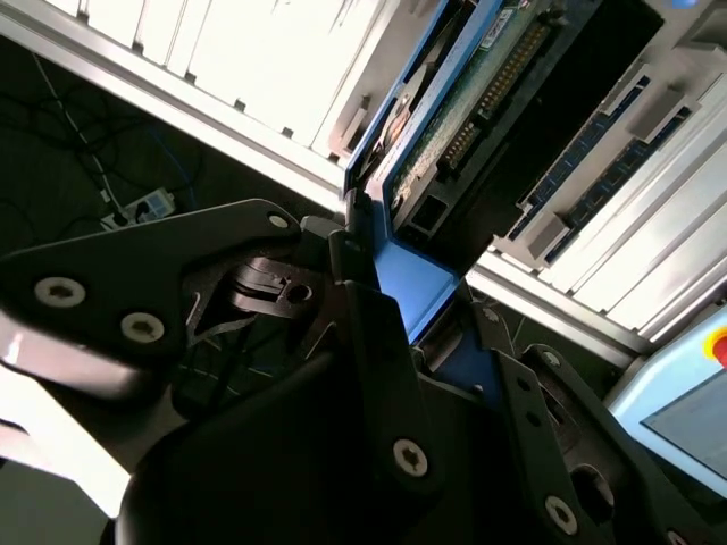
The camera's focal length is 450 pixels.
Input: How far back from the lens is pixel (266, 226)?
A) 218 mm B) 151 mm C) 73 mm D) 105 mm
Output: D)
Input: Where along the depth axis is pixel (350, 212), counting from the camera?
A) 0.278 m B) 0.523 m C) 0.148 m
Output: C)
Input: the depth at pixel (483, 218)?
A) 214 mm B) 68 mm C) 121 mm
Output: C)
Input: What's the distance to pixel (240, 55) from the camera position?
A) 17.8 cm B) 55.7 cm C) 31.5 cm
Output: C)
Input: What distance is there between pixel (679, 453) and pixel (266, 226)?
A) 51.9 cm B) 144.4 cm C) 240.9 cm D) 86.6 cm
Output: A)
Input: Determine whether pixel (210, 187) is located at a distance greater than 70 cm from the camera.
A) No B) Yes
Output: B)
